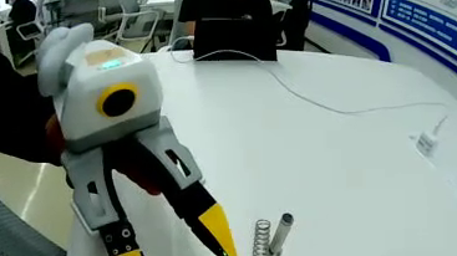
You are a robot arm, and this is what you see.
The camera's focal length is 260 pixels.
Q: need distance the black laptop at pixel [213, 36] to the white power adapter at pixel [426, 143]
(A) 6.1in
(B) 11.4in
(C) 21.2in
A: C
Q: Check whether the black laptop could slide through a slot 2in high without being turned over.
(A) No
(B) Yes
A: A
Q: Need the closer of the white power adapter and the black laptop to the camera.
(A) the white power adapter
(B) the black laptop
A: A
